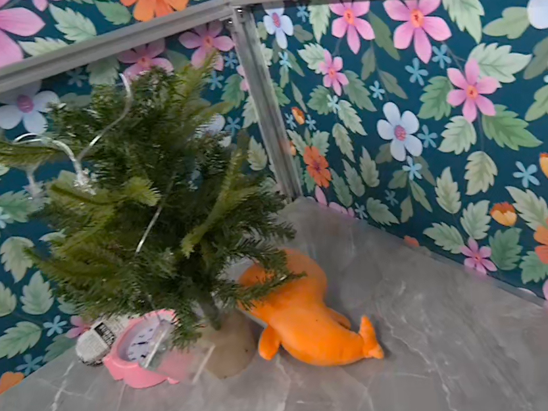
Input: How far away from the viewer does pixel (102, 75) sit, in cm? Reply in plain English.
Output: The estimated depth of pixel (102, 75) from the camera is 77.2 centimeters.
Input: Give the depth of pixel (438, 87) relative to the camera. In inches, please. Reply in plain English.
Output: The camera sees pixel (438, 87) at a depth of 21.8 inches.
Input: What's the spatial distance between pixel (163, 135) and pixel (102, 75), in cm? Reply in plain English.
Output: Pixel (163, 135) and pixel (102, 75) sit about 35.8 centimeters from each other.
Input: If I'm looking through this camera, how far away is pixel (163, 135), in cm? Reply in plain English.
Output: The distance from the camera to pixel (163, 135) is 48.2 centimeters.
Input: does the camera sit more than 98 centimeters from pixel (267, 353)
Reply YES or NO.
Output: NO
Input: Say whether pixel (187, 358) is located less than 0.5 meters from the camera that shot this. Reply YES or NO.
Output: NO
